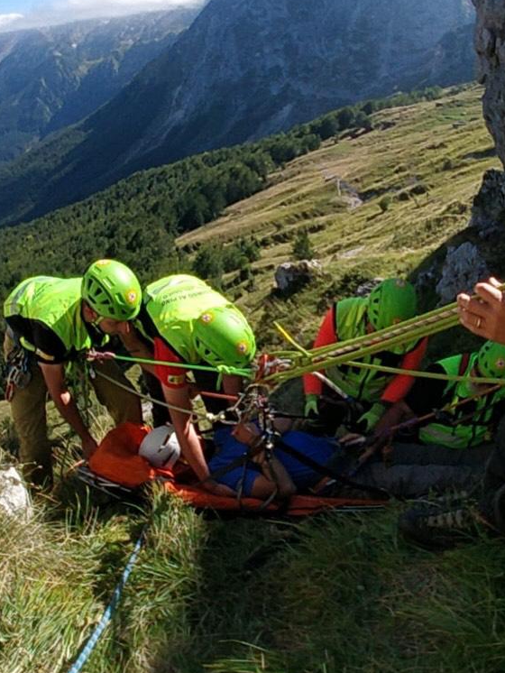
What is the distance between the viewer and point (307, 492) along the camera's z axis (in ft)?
19.4

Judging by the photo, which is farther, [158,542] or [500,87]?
[500,87]

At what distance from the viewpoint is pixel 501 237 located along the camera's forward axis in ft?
56.4

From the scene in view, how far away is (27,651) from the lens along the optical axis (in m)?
4.30

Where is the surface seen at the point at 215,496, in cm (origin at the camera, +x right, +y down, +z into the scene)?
(-29, 123, 584)

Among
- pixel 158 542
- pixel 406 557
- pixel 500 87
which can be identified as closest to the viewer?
pixel 406 557

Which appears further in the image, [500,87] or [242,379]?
[500,87]

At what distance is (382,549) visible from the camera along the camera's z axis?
461 cm

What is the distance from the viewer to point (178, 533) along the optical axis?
5374mm

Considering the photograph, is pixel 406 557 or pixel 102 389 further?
pixel 102 389

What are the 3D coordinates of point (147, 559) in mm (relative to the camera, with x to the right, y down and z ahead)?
(-715, 1515, 5201)

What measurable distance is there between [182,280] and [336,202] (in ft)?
191

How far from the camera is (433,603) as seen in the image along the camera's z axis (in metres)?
3.85

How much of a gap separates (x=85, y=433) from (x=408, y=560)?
3.65m

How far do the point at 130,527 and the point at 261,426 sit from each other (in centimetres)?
125

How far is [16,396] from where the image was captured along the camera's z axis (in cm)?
729

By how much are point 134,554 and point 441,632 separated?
91.8 inches

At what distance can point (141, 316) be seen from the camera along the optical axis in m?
6.79

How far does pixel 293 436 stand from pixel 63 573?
2.27 metres

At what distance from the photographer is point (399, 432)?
6.35 m

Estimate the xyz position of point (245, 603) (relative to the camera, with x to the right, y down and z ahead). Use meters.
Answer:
(-0.03, 1.67, 4.79)

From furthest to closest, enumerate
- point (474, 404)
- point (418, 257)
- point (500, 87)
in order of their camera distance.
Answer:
point (418, 257) > point (500, 87) > point (474, 404)

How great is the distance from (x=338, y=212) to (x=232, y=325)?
184ft
